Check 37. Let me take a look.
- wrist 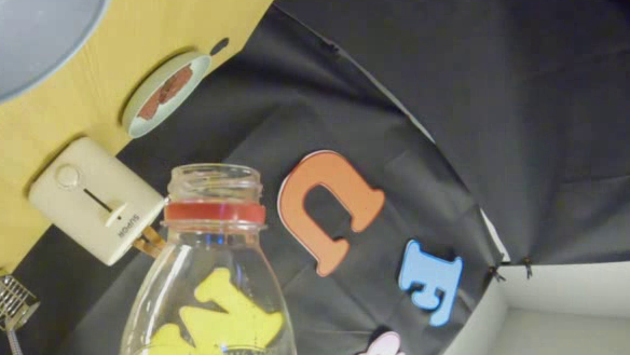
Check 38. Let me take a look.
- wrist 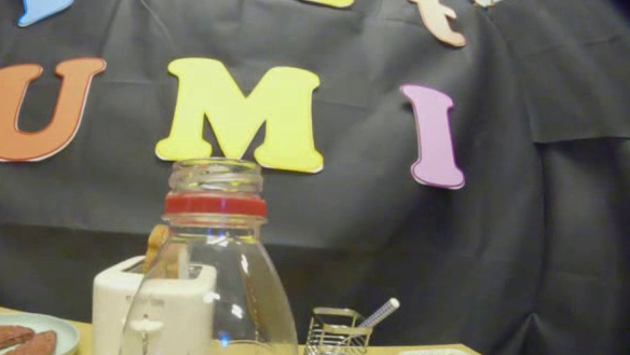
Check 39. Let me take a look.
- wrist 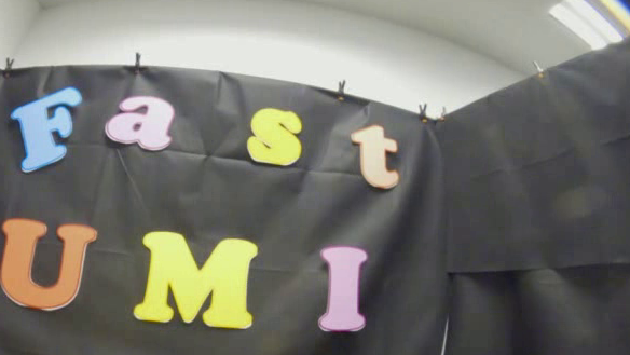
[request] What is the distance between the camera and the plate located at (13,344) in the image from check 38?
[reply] 29.0 cm
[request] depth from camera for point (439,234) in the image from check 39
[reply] 127.1 cm
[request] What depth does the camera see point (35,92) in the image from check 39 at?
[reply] 101.7 cm
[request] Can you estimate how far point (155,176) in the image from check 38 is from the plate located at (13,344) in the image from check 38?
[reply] 43.1 cm
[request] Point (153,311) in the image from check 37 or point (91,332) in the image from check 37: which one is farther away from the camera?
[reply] point (91,332) in the image from check 37
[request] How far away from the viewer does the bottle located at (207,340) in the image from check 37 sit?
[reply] 7.8 cm
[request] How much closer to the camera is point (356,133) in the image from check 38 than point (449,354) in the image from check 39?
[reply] 27.3 cm
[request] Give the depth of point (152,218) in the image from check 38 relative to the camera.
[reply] 60.1 cm
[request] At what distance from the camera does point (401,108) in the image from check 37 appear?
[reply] 114.1 cm
